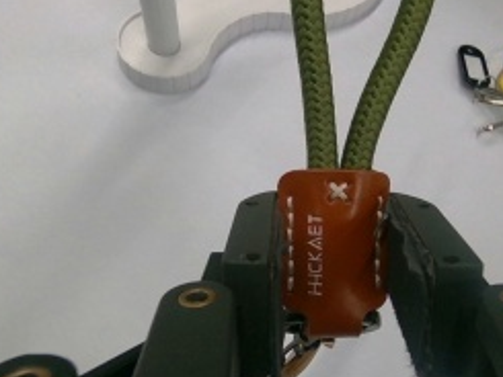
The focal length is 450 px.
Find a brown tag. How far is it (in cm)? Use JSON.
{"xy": [331, 199], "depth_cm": 10.4}
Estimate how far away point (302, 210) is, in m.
0.105
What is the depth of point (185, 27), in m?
0.288
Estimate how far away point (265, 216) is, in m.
0.098
